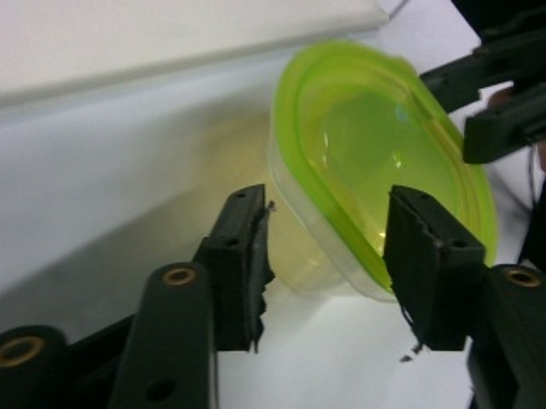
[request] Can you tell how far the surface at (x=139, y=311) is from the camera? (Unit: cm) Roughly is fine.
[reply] 6 centimetres
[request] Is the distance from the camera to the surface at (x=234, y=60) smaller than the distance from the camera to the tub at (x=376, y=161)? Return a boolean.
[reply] false
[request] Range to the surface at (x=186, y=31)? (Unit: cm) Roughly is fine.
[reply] 17 centimetres
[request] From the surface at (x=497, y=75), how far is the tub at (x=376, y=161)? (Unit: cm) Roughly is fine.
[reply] 10 centimetres
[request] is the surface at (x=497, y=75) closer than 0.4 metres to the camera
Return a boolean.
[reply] true
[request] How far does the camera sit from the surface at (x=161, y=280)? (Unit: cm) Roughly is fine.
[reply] 7 centimetres
